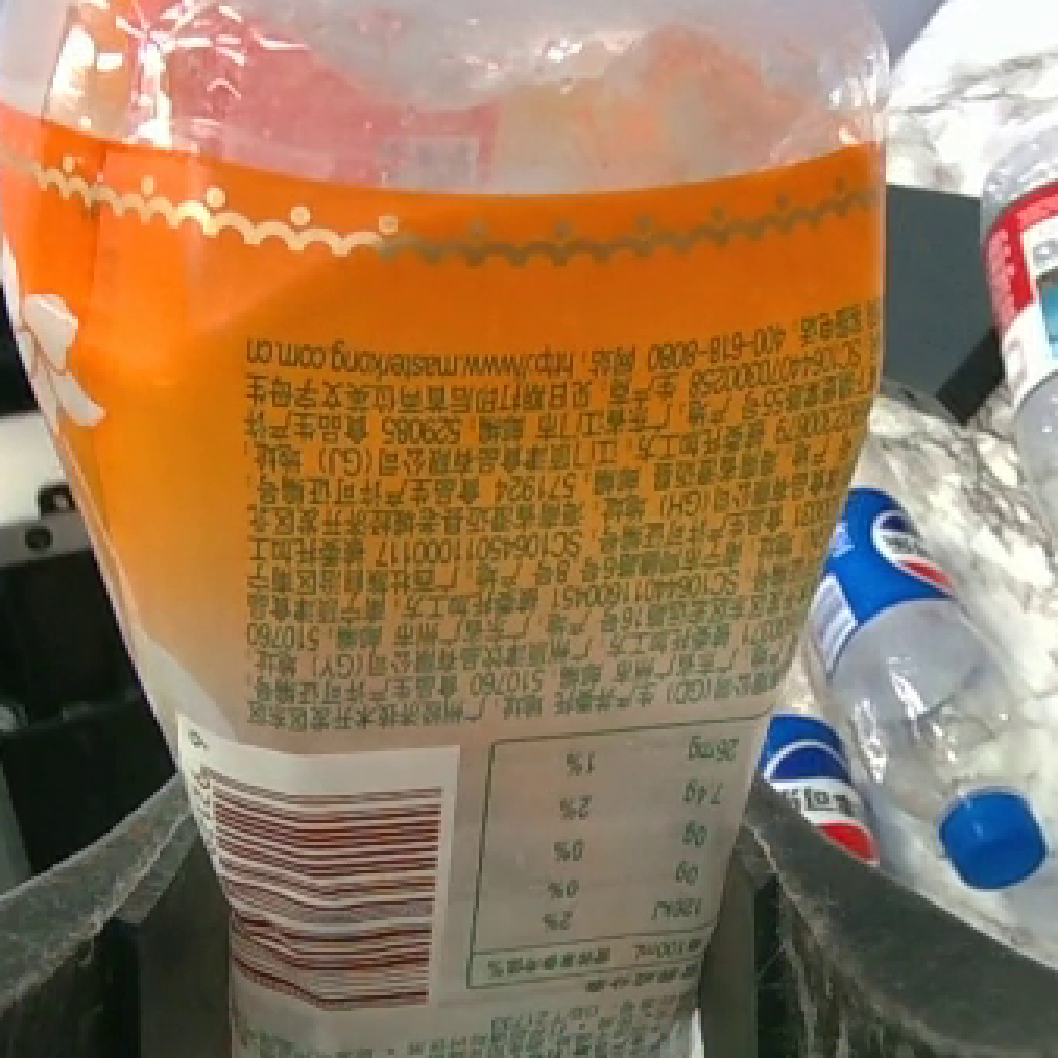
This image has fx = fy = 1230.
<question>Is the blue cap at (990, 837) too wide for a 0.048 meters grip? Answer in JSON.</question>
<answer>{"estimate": false}</answer>
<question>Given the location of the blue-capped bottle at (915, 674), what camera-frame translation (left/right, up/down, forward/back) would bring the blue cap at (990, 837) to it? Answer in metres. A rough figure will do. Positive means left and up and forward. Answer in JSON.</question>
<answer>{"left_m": 0.01, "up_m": 0.05, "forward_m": 0.05}</answer>
